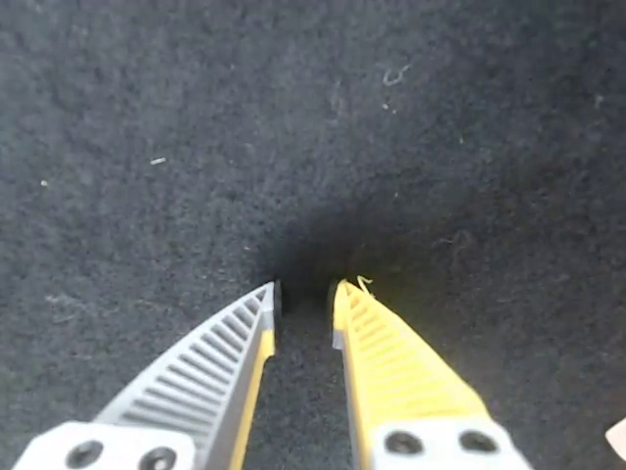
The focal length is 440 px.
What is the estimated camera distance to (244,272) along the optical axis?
0.118 m

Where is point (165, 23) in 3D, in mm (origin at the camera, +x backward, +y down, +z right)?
(-91, -42, -28)

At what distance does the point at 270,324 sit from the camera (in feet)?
0.347

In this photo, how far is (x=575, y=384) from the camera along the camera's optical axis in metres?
0.136

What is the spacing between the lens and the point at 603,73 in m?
0.095

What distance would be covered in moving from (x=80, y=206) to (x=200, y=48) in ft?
0.159

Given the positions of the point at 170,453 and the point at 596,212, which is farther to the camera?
the point at 596,212

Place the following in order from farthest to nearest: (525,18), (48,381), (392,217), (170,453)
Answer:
1. (48,381)
2. (392,217)
3. (525,18)
4. (170,453)

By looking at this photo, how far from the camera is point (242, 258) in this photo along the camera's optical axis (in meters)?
0.116

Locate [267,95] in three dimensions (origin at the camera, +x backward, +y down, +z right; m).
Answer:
(-0.097, -0.029, -0.008)

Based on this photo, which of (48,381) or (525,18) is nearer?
(525,18)

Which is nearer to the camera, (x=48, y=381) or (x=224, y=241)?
(x=224, y=241)

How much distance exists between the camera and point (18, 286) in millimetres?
119

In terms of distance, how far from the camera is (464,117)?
99 mm

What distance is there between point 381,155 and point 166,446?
0.072 metres

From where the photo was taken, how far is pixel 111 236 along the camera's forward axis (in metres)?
0.113

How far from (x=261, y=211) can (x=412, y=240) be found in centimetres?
3.9

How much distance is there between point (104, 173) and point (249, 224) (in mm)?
36

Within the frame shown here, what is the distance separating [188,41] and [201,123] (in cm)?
1.7

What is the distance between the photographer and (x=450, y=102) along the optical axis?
0.098 meters

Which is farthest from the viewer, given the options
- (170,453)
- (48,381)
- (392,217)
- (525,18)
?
(48,381)

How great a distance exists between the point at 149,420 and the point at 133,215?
0.168ft

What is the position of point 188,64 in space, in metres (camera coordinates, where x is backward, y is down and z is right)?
(-0.095, -0.035, -0.024)
